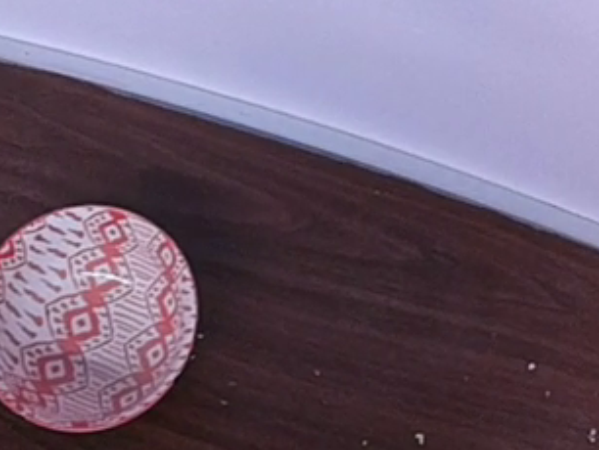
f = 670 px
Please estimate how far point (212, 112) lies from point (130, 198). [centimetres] 9.2
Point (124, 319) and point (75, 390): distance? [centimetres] 4.9
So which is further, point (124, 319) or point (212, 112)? point (212, 112)
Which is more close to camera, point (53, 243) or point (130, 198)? point (53, 243)
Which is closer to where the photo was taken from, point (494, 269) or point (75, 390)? point (75, 390)
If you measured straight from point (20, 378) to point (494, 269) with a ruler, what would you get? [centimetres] 29.2
